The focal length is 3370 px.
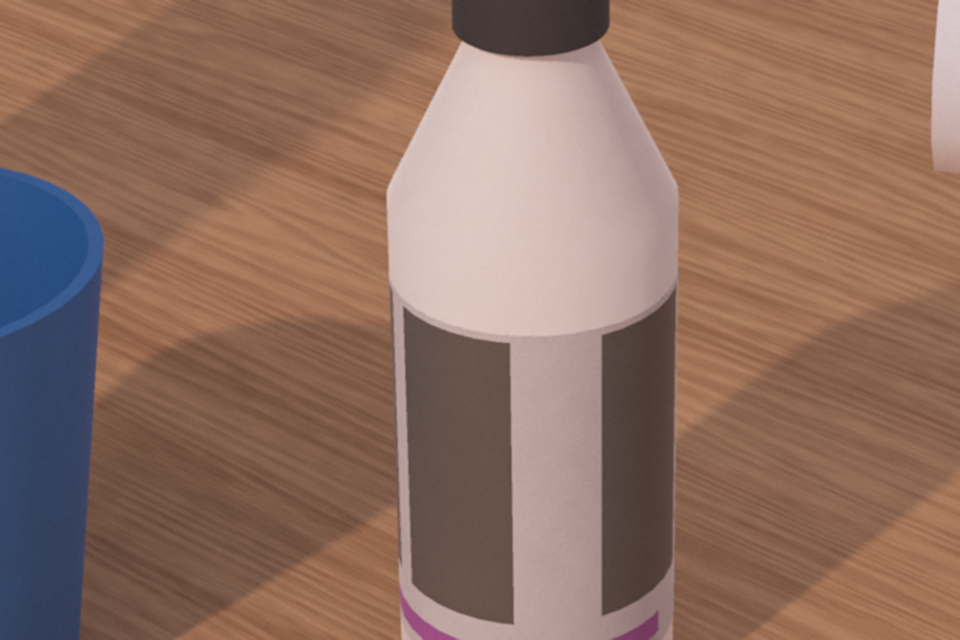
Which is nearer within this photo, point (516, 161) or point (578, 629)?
point (516, 161)

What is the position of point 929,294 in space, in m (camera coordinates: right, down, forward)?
(0.113, -0.006, 0.849)

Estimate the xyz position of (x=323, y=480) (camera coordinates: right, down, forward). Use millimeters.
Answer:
(-36, 37, 777)

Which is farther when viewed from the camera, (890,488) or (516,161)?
(890,488)

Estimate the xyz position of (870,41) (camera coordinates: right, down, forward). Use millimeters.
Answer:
(114, -81, 983)

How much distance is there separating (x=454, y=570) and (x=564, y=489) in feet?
0.10

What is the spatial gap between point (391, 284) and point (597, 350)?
0.147 feet

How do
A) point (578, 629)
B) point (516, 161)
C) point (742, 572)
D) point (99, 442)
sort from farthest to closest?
point (99, 442), point (742, 572), point (578, 629), point (516, 161)

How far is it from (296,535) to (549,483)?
0.382 ft

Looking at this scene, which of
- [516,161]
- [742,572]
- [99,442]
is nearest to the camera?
[516,161]

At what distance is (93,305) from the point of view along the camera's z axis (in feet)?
2.17

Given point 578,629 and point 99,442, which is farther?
point 99,442

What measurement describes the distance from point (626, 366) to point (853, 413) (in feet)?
0.53

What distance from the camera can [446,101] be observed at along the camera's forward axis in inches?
25.18

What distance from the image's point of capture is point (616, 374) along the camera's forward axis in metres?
0.65

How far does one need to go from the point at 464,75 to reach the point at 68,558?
133mm

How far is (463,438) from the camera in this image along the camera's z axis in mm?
654

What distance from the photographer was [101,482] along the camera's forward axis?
0.78m

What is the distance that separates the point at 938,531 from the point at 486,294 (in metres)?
0.16

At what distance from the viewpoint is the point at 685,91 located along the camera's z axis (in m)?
0.96

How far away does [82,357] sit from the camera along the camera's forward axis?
0.66 metres

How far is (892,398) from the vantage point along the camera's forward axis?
805 millimetres

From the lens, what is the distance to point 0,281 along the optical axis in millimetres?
703
